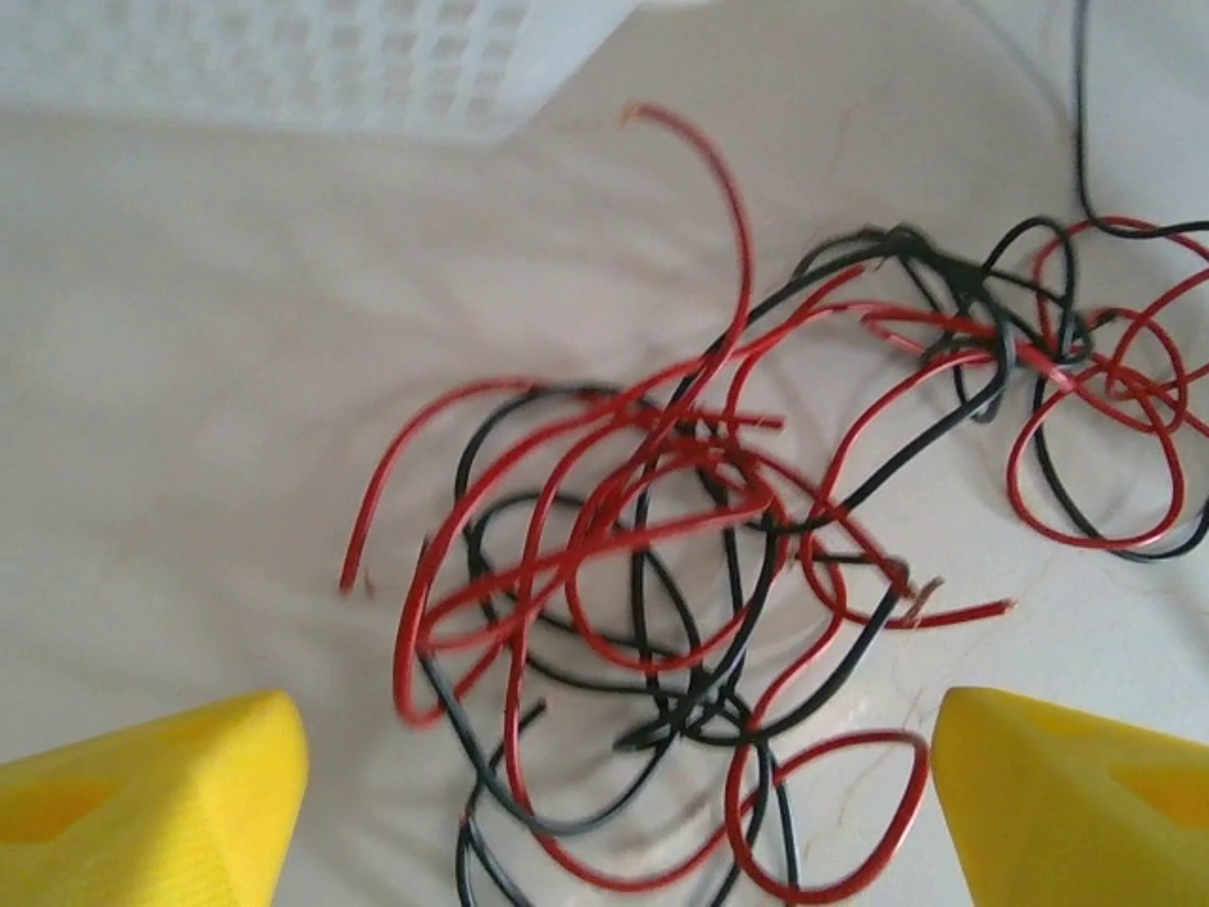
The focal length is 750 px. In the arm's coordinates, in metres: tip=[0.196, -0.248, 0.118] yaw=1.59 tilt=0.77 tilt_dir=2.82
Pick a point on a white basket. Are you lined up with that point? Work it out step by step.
White basket: pixel (442, 70)
Going straight down, the gripper lands at: (500, 697)
Offset right in the picture ≈ -0.023 m
Offset up in the picture ≈ 0.139 m
Picture right, in the arm's axes = (cos(yaw), sin(yaw)) = (cos(1.59), sin(1.59)) = (-0.019, 1.000)
Picture up, in the arm's axes = (-sin(yaw), cos(yaw)) = (-1.000, -0.019)
Move = offset right × picture right + offset up × picture up = -0.023 × (-0.019, 1.000) + 0.139 × (-1.000, -0.019) = (-0.139, -0.026) m
New position = tip + move = (0.196, -0.248) + (-0.139, -0.026) = (0.057, -0.274) m
Length of the move = √((-0.139)² + (-0.026)²) = 0.141 m
Lined up (within 0.02 m)? 0.141 ≥ 0.02, so no
